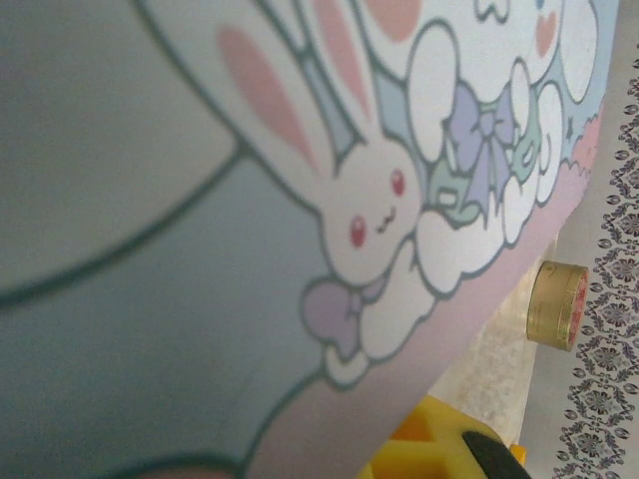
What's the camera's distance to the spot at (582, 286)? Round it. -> It's roughly 44 cm from the lens.
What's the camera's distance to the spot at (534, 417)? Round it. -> It's roughly 56 cm from the lens.
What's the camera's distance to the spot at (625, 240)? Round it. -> It's roughly 50 cm from the lens.
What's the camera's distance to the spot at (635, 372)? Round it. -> It's roughly 49 cm from the lens.
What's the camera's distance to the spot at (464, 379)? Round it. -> It's roughly 29 cm from the lens.
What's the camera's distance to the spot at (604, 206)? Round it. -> It's roughly 52 cm from the lens.
